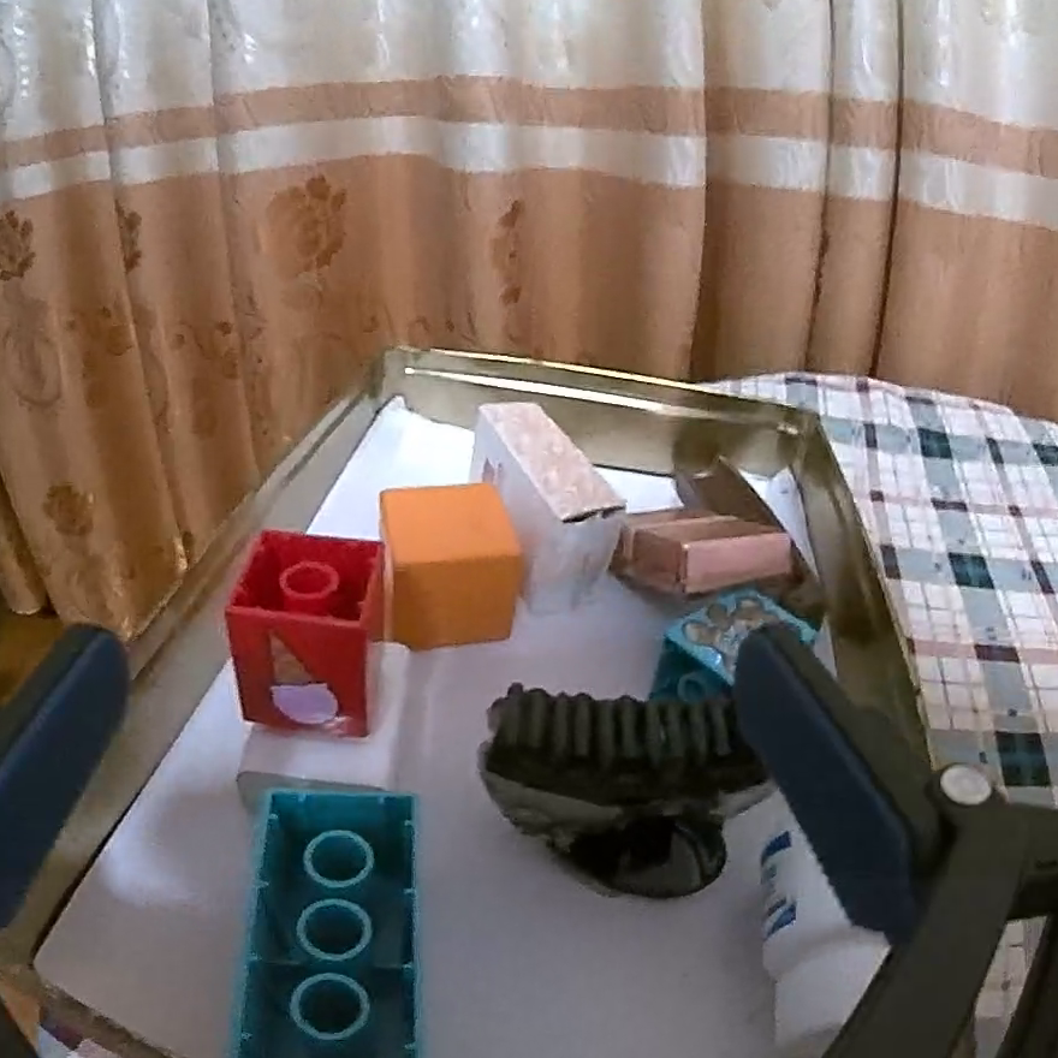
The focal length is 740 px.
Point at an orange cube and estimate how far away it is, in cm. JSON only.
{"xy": [452, 556], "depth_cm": 21.5}
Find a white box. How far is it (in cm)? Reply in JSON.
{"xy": [566, 512], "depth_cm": 22.8}
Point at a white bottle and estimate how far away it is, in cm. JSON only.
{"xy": [820, 963], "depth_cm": 10.1}
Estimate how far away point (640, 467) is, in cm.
32.4
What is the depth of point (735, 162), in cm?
44.4
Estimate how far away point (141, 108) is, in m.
0.585
